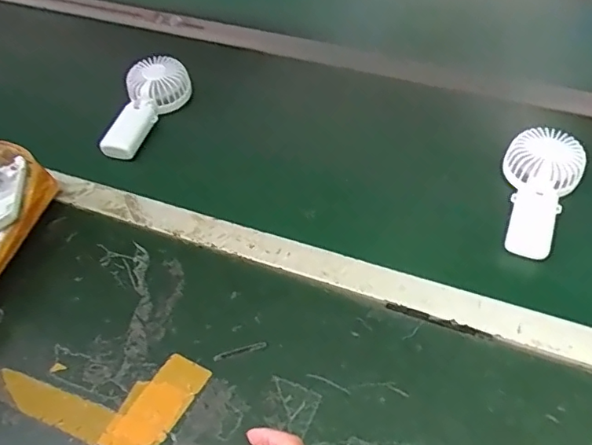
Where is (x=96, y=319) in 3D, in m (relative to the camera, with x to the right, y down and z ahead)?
(-0.202, 0.098, 0.550)

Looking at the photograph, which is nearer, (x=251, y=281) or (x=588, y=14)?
(x=251, y=281)

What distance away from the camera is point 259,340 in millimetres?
530

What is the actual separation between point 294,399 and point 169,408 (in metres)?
0.112

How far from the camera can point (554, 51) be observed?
3.775 ft

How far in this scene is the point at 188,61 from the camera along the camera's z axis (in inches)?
38.77

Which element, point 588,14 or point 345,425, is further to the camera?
point 588,14

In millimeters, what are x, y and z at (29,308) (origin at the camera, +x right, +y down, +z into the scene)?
(-274, 89, 558)

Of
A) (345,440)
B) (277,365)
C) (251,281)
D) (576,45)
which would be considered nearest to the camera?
(345,440)

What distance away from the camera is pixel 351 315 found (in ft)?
1.787

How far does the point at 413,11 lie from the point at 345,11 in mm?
193

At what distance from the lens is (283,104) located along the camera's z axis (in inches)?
35.94

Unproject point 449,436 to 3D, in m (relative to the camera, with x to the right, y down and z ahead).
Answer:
(0.132, 0.184, 0.467)

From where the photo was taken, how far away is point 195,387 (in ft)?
1.635

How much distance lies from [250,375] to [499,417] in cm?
22.7

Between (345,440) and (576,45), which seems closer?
(345,440)

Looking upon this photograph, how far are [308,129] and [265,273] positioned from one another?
1.484ft

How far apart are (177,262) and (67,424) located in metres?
0.193

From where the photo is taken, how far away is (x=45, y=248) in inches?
23.99

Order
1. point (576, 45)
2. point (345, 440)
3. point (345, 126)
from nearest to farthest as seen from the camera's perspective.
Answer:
1. point (345, 440)
2. point (345, 126)
3. point (576, 45)

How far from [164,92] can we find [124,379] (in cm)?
41.4

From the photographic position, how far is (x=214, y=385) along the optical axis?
1.642 feet

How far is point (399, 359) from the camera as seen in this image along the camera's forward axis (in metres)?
0.517
